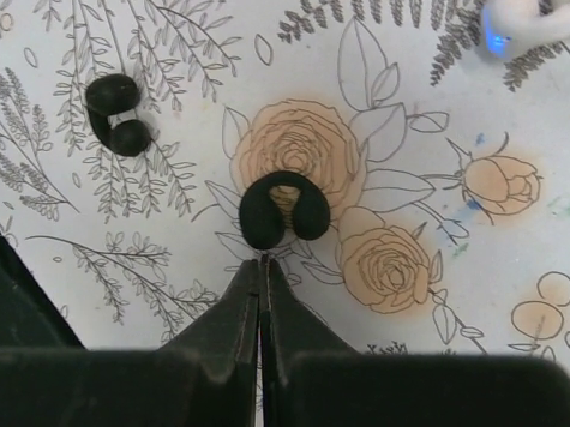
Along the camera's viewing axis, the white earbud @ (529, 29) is 0.104m out.
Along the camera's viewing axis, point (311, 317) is 0.098m out.
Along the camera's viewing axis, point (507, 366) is 0.034m out.
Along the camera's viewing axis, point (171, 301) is 0.167m out.
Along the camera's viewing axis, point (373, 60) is 0.132m out.
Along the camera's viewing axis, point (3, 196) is 0.182m out.
